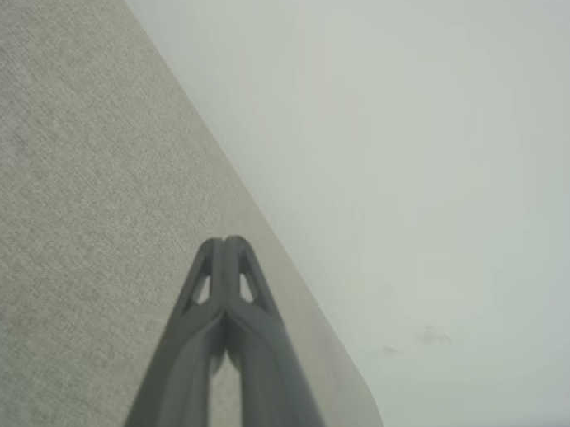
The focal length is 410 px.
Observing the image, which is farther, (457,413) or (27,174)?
(457,413)

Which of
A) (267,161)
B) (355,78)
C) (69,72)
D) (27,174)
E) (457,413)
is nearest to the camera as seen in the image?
(27,174)

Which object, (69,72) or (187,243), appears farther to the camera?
(187,243)

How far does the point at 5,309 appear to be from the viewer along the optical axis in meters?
0.147

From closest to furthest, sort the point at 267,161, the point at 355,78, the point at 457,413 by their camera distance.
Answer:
the point at 355,78 → the point at 267,161 → the point at 457,413

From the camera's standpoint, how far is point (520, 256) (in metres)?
0.748

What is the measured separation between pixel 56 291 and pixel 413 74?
0.519m

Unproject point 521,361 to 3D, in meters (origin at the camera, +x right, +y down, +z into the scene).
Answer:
(0.519, 0.327, 0.933)

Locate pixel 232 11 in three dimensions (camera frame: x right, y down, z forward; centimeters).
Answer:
(-6.8, -25.7, 51.2)

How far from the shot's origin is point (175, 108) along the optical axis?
0.347 meters

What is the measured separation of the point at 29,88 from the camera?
19.4 cm

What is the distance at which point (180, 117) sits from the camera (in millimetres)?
349

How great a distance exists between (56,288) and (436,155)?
574mm

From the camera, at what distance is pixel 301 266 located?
78.2cm

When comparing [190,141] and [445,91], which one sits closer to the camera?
[190,141]

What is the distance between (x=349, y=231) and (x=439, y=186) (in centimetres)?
16.1

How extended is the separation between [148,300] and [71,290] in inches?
2.07

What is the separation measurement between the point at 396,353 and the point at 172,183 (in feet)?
2.620

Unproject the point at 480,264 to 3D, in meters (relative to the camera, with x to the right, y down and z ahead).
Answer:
(0.347, 0.091, 0.761)

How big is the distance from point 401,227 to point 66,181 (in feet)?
1.988

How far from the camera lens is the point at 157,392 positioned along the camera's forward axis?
0.062 meters

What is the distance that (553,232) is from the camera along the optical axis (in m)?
0.711

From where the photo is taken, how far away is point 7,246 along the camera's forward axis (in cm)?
15.5
